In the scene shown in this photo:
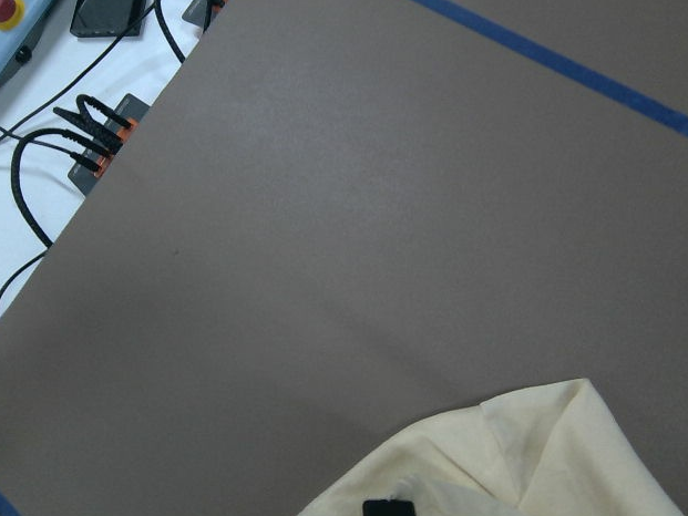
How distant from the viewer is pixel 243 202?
1.032ft

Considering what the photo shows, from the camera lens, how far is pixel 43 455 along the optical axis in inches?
12.28

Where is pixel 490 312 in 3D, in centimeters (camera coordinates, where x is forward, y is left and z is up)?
(26.8, -7.6, -2.9)

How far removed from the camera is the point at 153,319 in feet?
1.03

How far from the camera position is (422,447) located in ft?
0.85

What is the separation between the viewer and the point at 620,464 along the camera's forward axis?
0.747 ft

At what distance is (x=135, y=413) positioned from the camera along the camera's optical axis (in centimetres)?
30.4

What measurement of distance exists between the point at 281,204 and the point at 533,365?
16.6cm

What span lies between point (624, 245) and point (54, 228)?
1.497 feet

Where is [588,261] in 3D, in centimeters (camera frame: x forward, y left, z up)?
(26.2, -12.6, -0.2)

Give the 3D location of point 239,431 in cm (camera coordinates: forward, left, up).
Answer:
(28.8, 5.8, -9.7)

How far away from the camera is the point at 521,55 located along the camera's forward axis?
0.29 m

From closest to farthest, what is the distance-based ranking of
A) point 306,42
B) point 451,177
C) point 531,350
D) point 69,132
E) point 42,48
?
point 531,350 → point 451,177 → point 306,42 → point 69,132 → point 42,48

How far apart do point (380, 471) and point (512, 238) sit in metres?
0.14

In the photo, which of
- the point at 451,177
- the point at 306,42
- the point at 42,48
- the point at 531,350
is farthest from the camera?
the point at 42,48

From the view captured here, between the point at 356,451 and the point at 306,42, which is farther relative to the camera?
the point at 306,42

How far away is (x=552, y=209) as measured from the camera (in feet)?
0.89

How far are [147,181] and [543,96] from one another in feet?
0.81

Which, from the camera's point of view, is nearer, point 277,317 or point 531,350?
point 531,350

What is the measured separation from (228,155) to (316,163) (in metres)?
0.06

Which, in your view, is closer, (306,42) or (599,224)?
(599,224)

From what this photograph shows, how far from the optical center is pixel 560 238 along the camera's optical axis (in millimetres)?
268

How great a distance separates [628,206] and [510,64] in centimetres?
10.3
